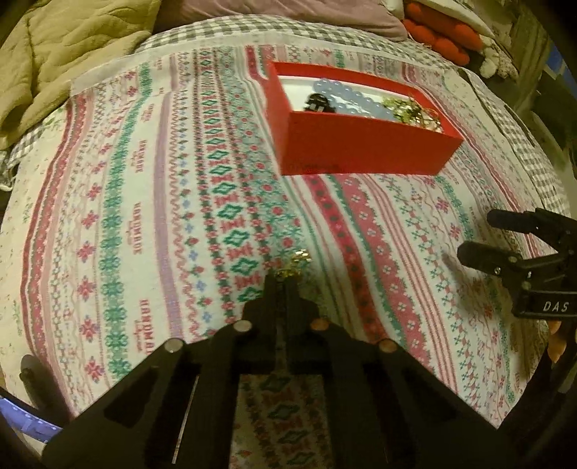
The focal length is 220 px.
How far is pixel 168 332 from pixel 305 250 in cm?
9.8

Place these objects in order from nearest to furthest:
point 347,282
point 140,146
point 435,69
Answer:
point 347,282
point 140,146
point 435,69

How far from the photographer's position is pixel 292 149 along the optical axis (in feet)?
0.478

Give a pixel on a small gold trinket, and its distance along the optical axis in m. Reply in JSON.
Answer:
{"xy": [296, 265], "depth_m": 0.134}

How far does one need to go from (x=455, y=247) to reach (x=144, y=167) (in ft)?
0.916

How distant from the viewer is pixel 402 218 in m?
0.159

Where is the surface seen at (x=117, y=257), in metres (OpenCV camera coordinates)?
(-0.111, 0.020, 0.121)

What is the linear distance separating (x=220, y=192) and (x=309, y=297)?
0.089 m

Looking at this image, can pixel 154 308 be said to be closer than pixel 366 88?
Yes

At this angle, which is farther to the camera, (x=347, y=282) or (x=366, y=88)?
(x=366, y=88)

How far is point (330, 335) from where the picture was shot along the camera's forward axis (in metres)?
0.073

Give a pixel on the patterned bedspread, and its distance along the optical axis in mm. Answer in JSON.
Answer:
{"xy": [144, 216], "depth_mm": 136}

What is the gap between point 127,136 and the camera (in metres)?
0.170

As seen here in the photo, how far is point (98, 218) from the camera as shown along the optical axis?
0.132m

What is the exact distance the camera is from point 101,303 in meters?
0.105

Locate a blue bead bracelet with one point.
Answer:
(343, 96)

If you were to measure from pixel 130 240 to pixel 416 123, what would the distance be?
0.873ft

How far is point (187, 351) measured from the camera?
0.213 ft

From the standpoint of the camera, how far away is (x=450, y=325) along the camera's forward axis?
117 millimetres

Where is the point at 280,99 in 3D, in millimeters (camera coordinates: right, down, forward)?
(1, -92, 140)

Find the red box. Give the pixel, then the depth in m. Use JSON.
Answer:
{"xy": [360, 148], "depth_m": 0.151}
